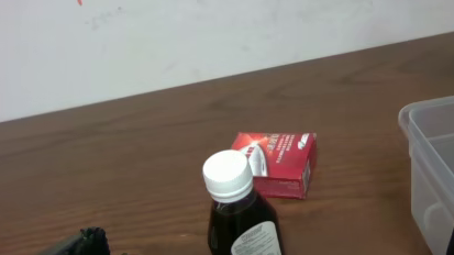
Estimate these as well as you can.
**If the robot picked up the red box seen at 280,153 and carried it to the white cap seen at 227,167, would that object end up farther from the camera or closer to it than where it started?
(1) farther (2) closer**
(2)

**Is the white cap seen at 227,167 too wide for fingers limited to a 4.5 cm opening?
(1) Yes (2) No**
(2)

